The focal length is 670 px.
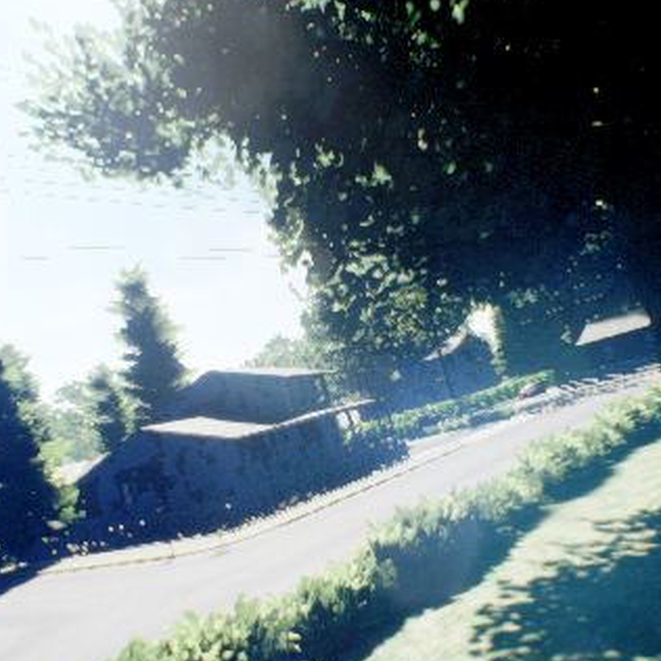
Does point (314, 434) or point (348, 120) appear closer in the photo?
point (348, 120)

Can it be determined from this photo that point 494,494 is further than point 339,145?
Yes

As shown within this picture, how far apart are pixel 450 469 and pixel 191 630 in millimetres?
23254

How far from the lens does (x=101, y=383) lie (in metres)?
79.1

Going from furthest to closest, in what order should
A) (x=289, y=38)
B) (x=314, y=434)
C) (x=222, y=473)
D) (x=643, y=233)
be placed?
(x=314, y=434), (x=222, y=473), (x=643, y=233), (x=289, y=38)

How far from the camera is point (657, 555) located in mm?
11404

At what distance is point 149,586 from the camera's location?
2258cm

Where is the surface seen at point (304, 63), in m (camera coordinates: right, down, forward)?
(-0.35, -3.57, 9.47)

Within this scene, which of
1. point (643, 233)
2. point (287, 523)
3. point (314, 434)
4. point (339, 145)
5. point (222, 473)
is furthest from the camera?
point (314, 434)

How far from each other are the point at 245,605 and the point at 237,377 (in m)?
42.7

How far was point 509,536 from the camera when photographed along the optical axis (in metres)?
15.7

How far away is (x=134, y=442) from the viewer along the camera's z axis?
4347cm

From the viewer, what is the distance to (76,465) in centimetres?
6584

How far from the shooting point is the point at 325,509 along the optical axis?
3016 centimetres

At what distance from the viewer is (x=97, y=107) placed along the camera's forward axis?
13678mm

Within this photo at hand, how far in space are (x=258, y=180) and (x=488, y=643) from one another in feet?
35.1

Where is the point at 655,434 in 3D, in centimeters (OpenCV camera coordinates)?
(1237, 401, 2496)

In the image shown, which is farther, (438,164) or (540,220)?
(540,220)

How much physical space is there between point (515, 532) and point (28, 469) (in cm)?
3782

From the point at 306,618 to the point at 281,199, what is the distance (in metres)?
6.82

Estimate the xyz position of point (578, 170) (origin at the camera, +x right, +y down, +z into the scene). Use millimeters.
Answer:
(4927, -3118, 13538)

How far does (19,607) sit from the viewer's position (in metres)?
26.3

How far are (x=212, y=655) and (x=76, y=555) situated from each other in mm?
35284
